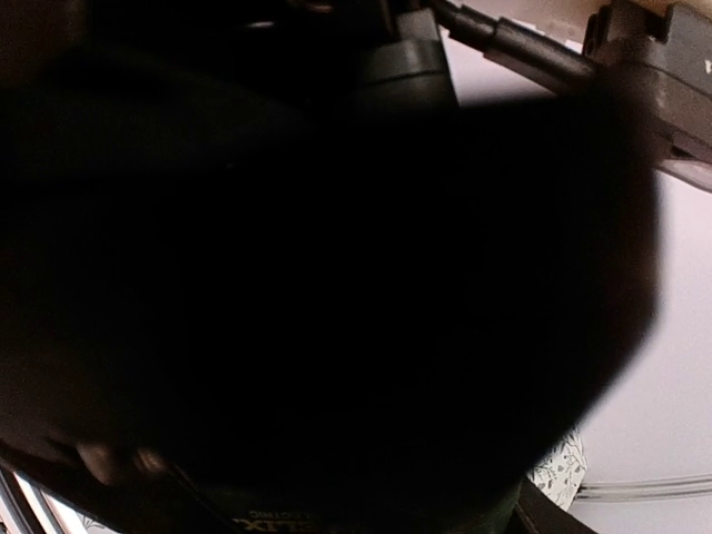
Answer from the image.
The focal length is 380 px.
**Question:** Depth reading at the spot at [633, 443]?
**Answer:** In this image, the depth of the spot at [633, 443] is roughly 538 mm.

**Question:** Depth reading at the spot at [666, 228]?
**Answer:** In this image, the depth of the spot at [666, 228] is roughly 445 mm.

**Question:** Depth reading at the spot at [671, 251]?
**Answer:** In this image, the depth of the spot at [671, 251] is roughly 446 mm.

